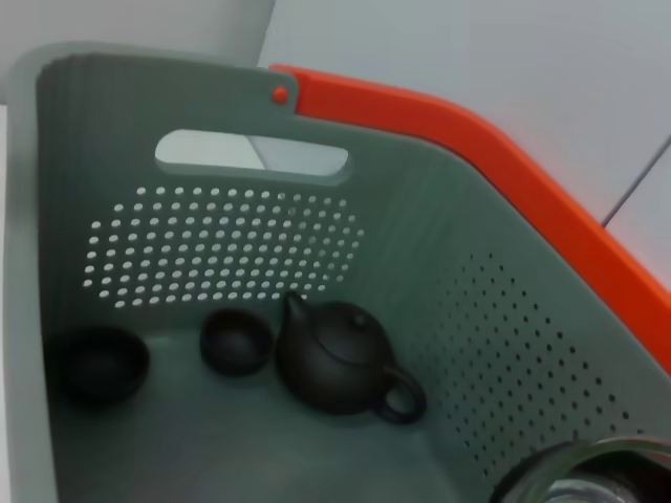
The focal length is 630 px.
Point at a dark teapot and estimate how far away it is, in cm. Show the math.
Position in the image: (333, 353)
Edge pixels: (277, 345), (407, 372)
Span in the image = √((407 − 277)² + (372 − 345)²) = 133 px
True span ≈ 8.7 cm
Distance from the camera = focal length × true span ÷ span in the image = 630 × 8.7 ÷ 133 = 41.2 cm
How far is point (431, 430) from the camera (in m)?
0.42
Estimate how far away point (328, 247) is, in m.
0.41
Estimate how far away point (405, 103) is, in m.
0.36
